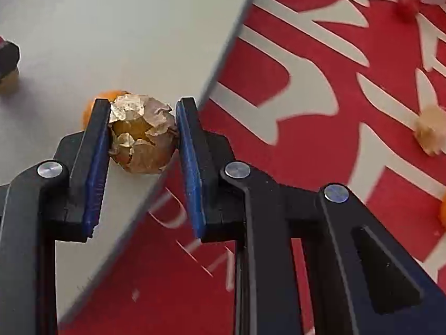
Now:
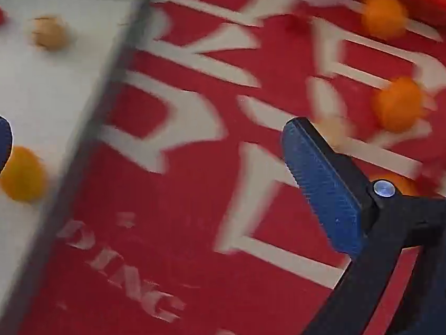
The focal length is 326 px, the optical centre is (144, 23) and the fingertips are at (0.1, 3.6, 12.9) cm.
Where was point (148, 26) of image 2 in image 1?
out of view
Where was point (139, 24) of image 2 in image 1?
out of view
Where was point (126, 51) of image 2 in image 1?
[247, 5]
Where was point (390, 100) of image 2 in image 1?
out of view
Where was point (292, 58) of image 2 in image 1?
[399, 46]
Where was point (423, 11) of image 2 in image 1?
out of view
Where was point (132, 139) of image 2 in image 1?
[244, 102]
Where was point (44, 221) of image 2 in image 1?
[147, 196]
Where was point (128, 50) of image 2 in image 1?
[249, 4]
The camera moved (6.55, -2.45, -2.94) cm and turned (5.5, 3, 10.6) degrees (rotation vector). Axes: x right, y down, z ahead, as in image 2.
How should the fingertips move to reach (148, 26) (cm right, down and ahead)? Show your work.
Match in image 1: out of view, so can't triangulate
Estimated depth ≈ 26.2 cm
Right of the camera = (x - centre x) × depth / focal length = (148 - 144) × 26.2 / 326 = 0.3 cm
Down from the camera = (y - centre y) × depth / focal length = (26 - 23) × 26.2 / 326 = 0.2 cm
Offset = (right, down, depth) - fingertips = (0.3, 0.2, 26.2) - (0.1, 3.6, 12.9) = (0.2, -3.4, 13.3) cm
Is that point where the fingertips would close? no
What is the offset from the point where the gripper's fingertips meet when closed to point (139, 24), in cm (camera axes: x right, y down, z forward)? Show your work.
Match in image 1: out of view, so can't triangulate
Estimated depth ≈ 24.3 cm
Right of the camera = (x - centre x) × depth / focal length = (139 - 144) × 24.3 / 326 = -0.4 cm
Down from the camera = (y - centre y) × depth / focal length = (24 - 23) × 24.3 / 326 = 0.1 cm
Offset = (right, down, depth) - fingertips = (-0.4, 0.1, 24.3) - (0.1, 3.6, 12.9) = (-0.5, -3.5, 11.4) cm
Is that point where the fingertips would close? no
